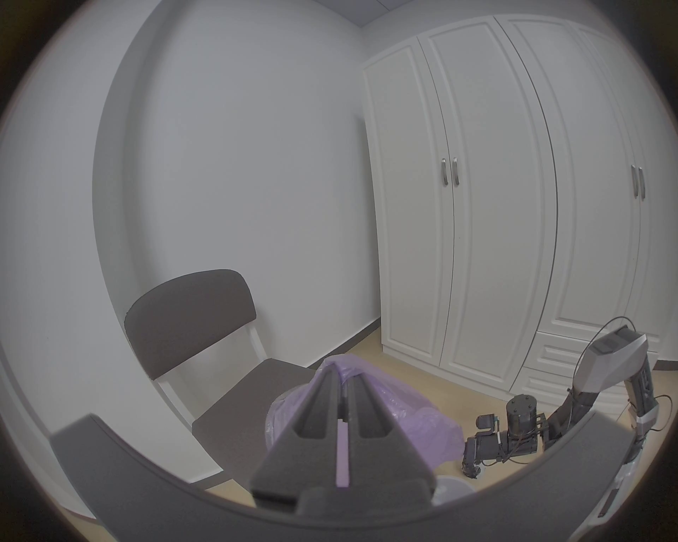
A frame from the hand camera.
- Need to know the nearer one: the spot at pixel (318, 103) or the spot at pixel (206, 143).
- the spot at pixel (206, 143)
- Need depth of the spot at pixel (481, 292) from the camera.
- 642 millimetres
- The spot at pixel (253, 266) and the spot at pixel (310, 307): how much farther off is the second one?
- 237 millimetres
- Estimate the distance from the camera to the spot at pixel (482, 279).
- 626 millimetres
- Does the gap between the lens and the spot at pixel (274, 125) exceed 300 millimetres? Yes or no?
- yes
